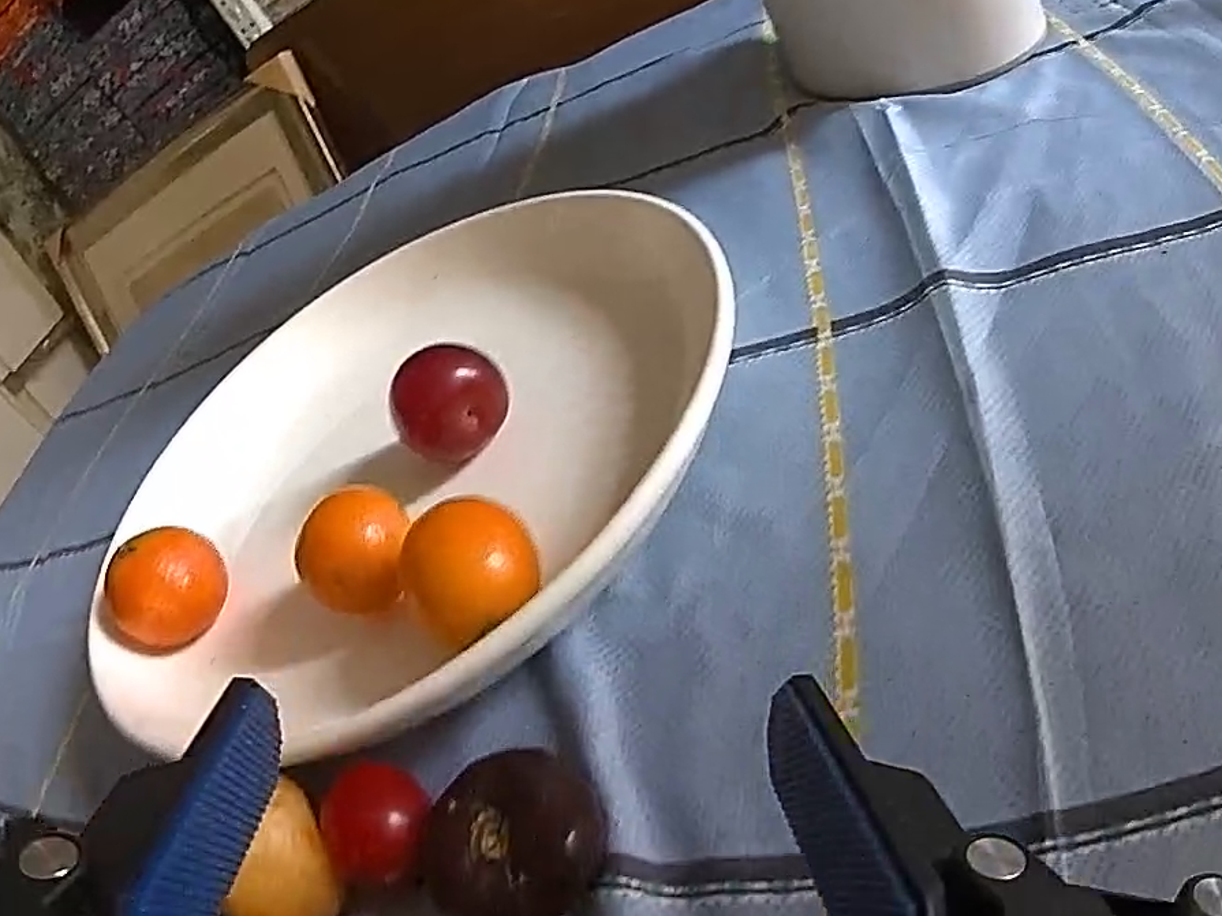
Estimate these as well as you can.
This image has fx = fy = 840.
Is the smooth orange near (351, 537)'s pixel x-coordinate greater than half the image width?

no

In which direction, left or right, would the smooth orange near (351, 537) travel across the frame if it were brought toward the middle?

right

